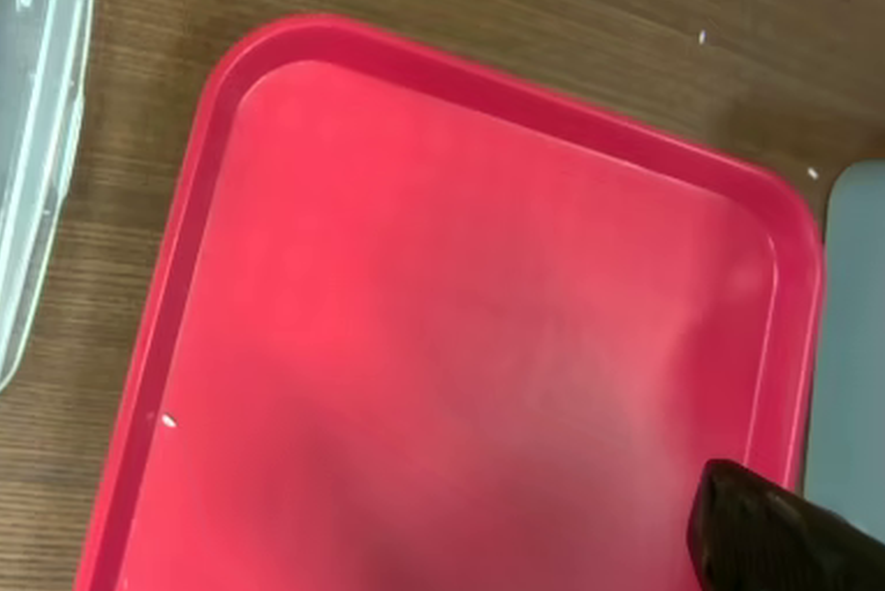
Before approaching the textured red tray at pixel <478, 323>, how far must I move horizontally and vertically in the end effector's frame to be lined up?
Move 2.4 inches to the right and 3.9 inches down.
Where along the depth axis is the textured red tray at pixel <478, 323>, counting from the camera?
12.3 inches, roughly.
